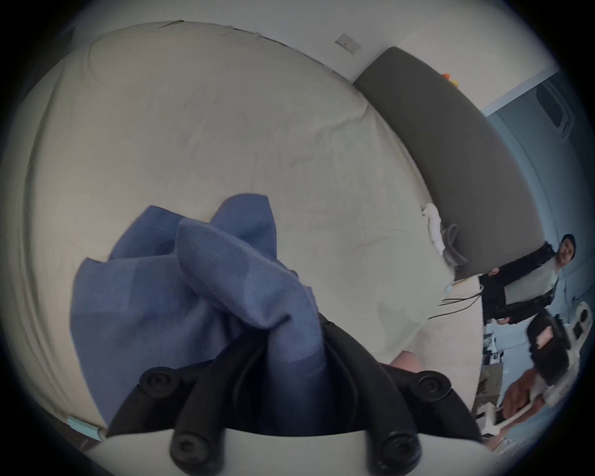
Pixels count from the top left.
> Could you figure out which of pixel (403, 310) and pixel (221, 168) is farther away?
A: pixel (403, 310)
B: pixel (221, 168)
A: pixel (403, 310)
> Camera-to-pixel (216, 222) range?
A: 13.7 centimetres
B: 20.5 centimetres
A: 13.7 centimetres
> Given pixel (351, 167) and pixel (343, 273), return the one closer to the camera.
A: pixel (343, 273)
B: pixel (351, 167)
A: pixel (343, 273)
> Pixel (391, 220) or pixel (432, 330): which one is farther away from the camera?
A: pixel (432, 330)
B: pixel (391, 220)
A: pixel (432, 330)
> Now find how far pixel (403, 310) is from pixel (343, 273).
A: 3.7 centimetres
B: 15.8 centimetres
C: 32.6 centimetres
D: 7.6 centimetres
B: 15.8 centimetres
